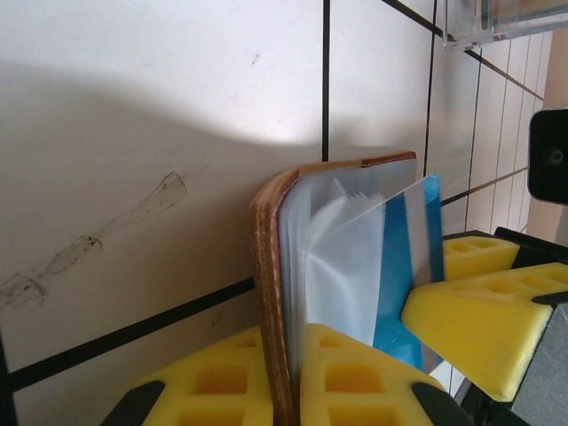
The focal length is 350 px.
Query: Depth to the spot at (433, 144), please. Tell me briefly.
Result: Close to 8.1 inches.
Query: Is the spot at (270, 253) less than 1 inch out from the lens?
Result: no
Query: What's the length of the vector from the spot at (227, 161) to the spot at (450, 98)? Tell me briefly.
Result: Best guess: 7.3 inches.
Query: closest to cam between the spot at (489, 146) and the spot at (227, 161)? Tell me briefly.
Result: The spot at (227, 161) is closer to the camera.
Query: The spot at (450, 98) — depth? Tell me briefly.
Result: It's roughly 8.7 inches from the lens.
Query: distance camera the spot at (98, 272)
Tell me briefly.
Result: I'd say 2.8 inches.
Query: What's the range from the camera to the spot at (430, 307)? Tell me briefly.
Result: 4.6 inches, roughly.
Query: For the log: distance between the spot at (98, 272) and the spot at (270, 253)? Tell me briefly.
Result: About 1.4 inches.
